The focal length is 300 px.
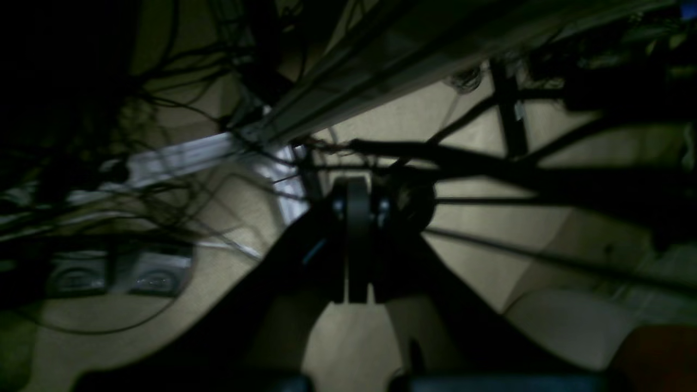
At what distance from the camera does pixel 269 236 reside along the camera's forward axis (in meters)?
0.690

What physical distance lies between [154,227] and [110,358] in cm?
29.0

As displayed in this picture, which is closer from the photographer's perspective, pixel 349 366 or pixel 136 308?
pixel 136 308

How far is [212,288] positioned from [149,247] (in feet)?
0.522

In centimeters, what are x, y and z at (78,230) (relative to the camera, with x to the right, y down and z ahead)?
(-50.1, 5.6, 53.1)

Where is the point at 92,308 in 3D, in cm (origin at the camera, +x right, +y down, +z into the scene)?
(-51.7, 21.7, 57.5)

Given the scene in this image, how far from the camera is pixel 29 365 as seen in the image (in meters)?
0.541

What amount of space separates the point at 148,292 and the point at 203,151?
305mm

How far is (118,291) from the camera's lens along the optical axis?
570mm

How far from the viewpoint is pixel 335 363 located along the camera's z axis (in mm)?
833

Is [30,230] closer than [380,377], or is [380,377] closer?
[30,230]

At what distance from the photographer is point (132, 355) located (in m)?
0.614

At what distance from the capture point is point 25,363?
53.7 cm

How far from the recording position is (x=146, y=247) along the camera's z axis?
585mm

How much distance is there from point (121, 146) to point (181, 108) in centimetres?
12.0

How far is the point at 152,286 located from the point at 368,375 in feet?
2.097

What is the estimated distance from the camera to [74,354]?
1.896 ft

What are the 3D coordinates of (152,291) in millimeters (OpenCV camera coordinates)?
(-409, 186, 595)

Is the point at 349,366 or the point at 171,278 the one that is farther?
the point at 349,366

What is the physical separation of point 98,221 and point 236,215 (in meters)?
0.241

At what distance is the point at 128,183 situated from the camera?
531 mm
